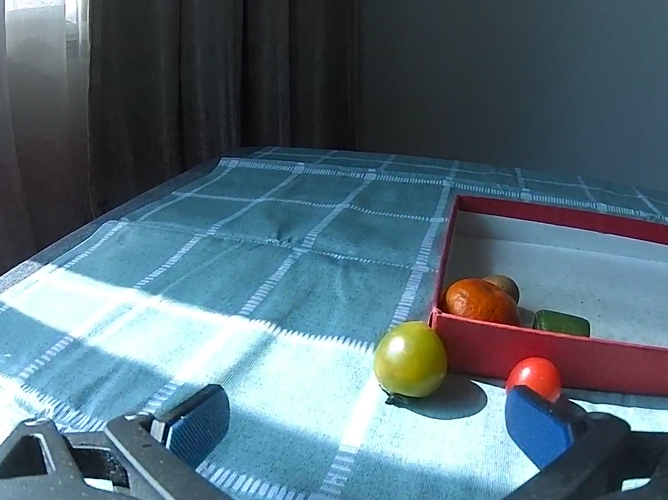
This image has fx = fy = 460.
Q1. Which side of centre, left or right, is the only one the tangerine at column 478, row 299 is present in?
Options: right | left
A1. right

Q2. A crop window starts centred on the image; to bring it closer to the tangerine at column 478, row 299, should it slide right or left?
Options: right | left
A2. right

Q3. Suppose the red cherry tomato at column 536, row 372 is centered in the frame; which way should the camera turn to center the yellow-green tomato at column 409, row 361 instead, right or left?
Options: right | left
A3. left

